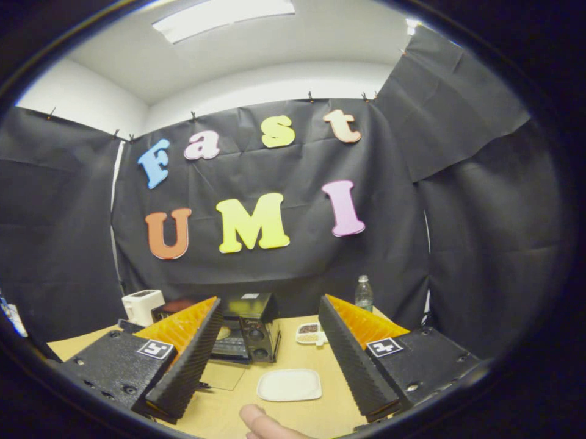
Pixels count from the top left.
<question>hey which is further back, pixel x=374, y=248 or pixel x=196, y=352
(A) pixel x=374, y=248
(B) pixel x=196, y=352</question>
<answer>A</answer>
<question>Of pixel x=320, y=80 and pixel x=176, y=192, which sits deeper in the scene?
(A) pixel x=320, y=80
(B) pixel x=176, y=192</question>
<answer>A</answer>
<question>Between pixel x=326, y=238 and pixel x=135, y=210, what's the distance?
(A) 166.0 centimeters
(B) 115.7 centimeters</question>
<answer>B</answer>
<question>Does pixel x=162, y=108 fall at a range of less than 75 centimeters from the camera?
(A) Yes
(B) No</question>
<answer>B</answer>
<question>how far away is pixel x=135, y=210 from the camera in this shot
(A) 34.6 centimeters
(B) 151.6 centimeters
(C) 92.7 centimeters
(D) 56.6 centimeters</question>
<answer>C</answer>
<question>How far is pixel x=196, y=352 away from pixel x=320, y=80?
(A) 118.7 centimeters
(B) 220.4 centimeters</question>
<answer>B</answer>
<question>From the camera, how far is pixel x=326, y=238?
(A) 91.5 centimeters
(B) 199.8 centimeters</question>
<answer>A</answer>
